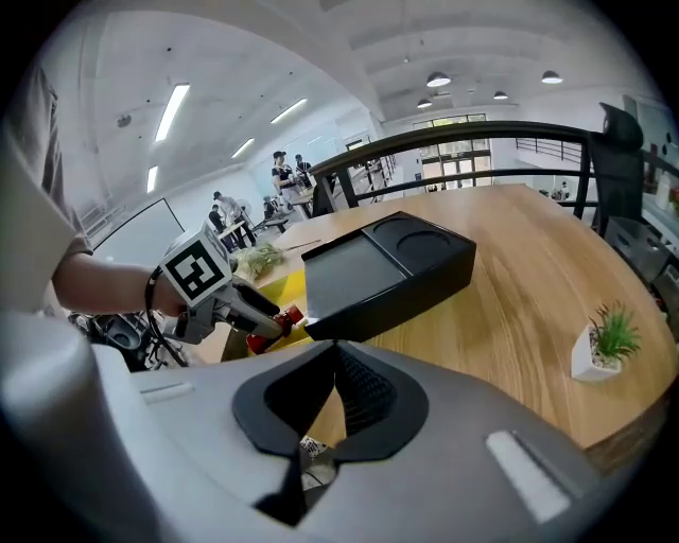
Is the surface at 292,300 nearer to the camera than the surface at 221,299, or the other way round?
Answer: The surface at 221,299
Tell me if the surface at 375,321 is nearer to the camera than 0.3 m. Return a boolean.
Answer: True
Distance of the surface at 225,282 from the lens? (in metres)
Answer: 0.168 m
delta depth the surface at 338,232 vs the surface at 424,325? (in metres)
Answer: 0.369 m
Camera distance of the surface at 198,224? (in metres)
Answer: 4.135 m
